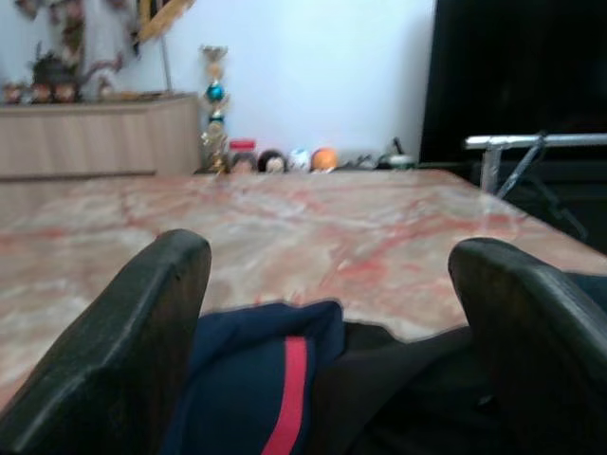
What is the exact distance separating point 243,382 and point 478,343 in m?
0.14

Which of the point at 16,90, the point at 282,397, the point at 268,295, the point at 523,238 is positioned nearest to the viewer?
the point at 282,397

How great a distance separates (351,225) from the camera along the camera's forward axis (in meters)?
0.58

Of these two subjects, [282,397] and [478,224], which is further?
[478,224]

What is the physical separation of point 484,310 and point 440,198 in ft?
2.21

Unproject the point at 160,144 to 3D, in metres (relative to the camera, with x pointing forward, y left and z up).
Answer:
(0.945, 0.359, 0.208)

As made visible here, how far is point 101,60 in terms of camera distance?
1185 mm

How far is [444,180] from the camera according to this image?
0.86 m

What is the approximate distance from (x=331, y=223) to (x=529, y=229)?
29.6 cm

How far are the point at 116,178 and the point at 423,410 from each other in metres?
0.94

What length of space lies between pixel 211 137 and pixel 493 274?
4.359 feet

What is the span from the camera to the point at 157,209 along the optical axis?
26.20 inches

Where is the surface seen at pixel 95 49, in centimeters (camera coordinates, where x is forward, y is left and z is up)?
(117.2, 64.9, 55.2)

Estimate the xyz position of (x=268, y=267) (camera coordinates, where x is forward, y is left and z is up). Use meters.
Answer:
(0.453, 0.044, -0.046)

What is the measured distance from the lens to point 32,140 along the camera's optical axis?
34.78 inches

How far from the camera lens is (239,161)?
1.33 metres

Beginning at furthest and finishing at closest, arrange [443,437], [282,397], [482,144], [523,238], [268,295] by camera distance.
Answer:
[482,144]
[523,238]
[268,295]
[282,397]
[443,437]

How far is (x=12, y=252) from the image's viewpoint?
0.50 meters

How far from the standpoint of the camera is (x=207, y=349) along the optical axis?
21.0cm

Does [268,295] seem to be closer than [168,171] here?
Yes

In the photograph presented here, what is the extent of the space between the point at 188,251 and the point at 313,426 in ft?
0.44

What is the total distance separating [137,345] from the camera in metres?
0.06

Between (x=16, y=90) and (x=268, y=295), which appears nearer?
(x=268, y=295)
